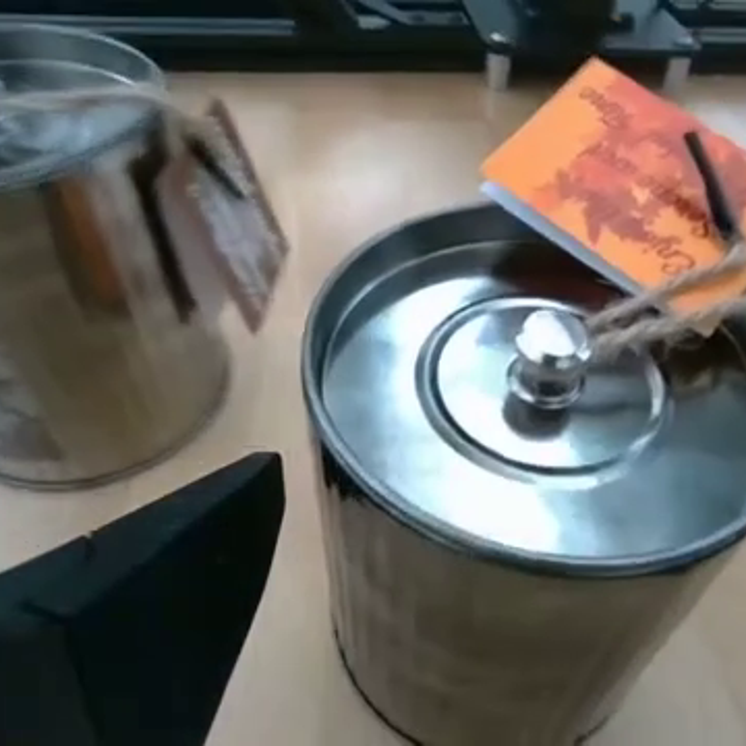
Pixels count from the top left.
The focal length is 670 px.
Seen from the wrist camera, the orange card seen at 591,168 is offset from the fingertips by 1.0 cm right.
Projected onto the approach axis, the distance from the fingertips to the orange card seen at 591,168 comes to 2.0 cm.
Pointing the fingers straight at the metal tin seen at 550,479 calls for a shift of 0.1 cm right and 1.0 cm up.
